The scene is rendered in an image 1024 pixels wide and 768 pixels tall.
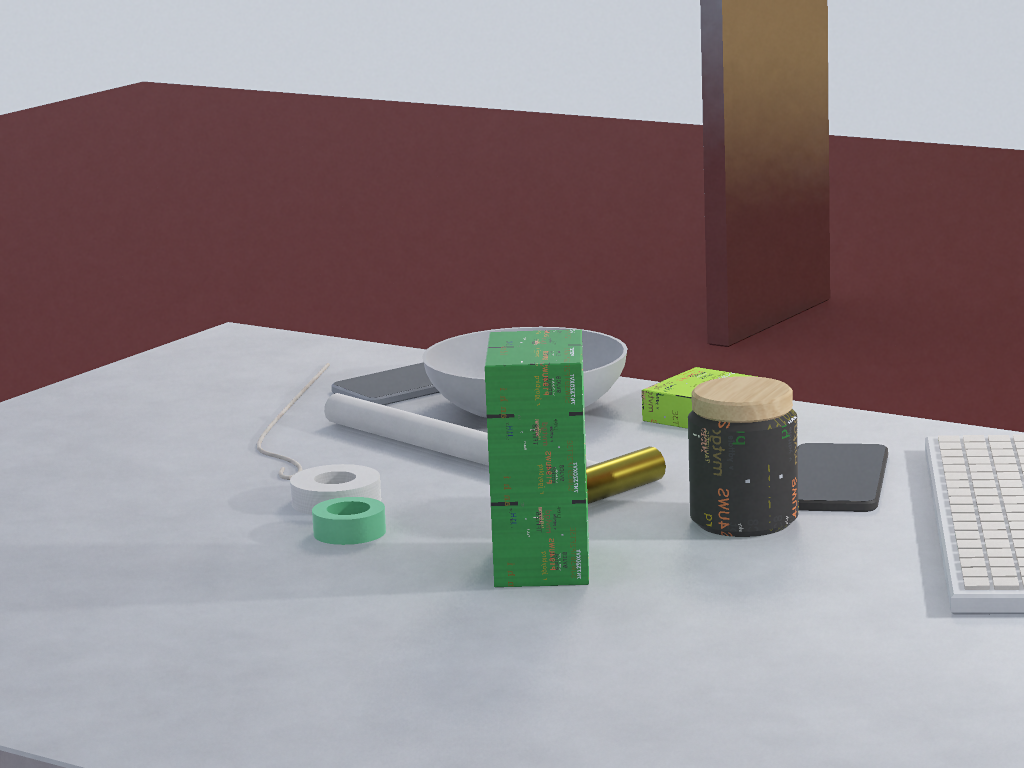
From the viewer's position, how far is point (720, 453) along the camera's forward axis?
1.938 meters

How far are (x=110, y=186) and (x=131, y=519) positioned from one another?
486.9 cm

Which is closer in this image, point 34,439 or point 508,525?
point 508,525

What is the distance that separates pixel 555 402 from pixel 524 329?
524 mm

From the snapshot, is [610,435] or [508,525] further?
[610,435]

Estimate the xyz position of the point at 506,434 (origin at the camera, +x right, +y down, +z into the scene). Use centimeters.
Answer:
(-0.4, 3.4, 184.4)

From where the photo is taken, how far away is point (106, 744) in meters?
1.637

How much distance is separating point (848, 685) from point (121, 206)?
507.5cm

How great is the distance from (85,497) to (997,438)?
70.0cm

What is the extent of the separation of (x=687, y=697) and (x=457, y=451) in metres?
0.521

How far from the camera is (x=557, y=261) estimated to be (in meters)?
5.842

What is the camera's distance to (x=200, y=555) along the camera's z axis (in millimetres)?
1964

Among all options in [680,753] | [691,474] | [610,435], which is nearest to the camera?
[680,753]

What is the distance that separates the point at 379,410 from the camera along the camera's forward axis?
7.285ft

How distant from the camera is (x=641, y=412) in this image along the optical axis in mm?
2270

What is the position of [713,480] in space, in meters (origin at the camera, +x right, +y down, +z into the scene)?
(0.143, 0.068, 1.946)

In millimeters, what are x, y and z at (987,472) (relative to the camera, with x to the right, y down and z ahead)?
(350, 65, 2022)

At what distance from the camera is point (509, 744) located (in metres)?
1.613

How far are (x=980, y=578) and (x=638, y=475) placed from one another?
338 mm

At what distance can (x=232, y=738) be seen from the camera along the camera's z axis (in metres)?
1.638

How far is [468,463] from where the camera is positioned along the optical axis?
2.152 meters

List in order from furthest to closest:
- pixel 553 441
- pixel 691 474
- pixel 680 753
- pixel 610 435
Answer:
pixel 610 435 → pixel 691 474 → pixel 553 441 → pixel 680 753

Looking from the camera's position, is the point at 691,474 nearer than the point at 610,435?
Yes
